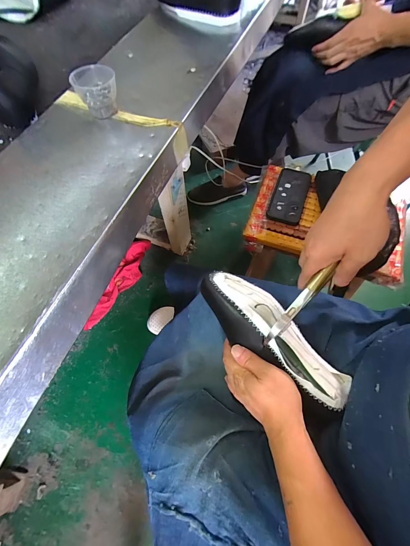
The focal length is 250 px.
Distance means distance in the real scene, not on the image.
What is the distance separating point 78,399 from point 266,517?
792 mm

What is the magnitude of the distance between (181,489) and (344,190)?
1.406ft

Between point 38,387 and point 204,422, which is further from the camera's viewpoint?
point 204,422

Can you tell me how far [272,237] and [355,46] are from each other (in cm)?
57.6

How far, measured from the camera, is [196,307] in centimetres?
46.0

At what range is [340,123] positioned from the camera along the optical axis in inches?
29.32

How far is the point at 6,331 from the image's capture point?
0.890ft

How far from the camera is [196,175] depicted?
53.34 inches

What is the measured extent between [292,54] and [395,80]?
28.1 centimetres

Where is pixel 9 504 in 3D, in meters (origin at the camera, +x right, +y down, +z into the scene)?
(-0.563, 0.666, 0.730)

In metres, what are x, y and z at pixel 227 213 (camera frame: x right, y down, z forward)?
(0.108, -0.288, 1.233)

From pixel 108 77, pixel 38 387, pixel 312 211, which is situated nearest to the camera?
pixel 38 387

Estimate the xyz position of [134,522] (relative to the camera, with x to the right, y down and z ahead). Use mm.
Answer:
(-206, 730, 741)

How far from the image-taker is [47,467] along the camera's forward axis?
2.630ft

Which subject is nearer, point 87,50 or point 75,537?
point 87,50

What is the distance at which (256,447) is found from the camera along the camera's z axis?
360 millimetres

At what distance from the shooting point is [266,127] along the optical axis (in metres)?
0.850

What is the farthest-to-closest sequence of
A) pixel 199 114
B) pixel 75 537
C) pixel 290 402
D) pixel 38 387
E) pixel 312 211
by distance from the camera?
1. pixel 75 537
2. pixel 312 211
3. pixel 199 114
4. pixel 290 402
5. pixel 38 387

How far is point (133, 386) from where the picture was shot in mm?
469

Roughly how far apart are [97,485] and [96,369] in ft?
1.122

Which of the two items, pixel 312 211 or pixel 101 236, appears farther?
pixel 312 211

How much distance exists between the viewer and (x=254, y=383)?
0.318 metres

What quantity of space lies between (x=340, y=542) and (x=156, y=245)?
986mm
